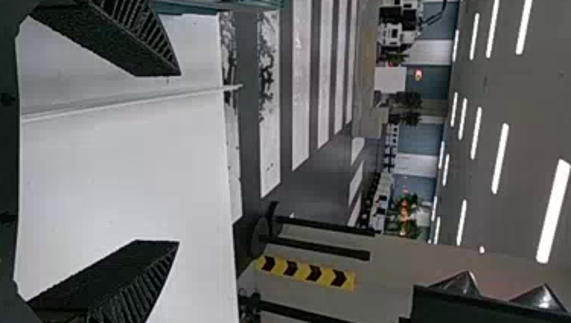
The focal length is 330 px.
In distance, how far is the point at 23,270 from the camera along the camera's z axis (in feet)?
1.002

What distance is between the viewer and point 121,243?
1.333 ft

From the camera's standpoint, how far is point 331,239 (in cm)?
305.2

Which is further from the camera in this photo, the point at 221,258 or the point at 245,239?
the point at 245,239

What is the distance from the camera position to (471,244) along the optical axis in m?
6.859

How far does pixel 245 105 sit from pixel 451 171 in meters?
10.041

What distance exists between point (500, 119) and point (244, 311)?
5.751 m

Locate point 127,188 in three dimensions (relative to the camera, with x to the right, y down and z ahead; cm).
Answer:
(-19.2, 3.2, 40.6)

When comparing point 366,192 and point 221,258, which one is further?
point 366,192

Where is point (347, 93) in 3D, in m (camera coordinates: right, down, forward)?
(1.096, -1.188, 5.742)

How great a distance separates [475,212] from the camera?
6.834 m

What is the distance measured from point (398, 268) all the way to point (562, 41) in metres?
3.455

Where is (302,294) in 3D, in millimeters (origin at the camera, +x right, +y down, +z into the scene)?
(133, 1041, 2578)

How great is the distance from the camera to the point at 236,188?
2253mm

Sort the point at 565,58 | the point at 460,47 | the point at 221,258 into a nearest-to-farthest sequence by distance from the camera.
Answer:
the point at 221,258 → the point at 565,58 → the point at 460,47

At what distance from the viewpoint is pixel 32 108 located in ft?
0.956

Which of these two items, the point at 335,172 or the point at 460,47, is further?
the point at 460,47

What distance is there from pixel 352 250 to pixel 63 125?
2.247 metres

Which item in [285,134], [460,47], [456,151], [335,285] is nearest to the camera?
[335,285]

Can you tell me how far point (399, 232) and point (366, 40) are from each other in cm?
602.5

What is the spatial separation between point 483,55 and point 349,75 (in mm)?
4280

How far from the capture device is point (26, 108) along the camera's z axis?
295 millimetres

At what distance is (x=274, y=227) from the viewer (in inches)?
115.65
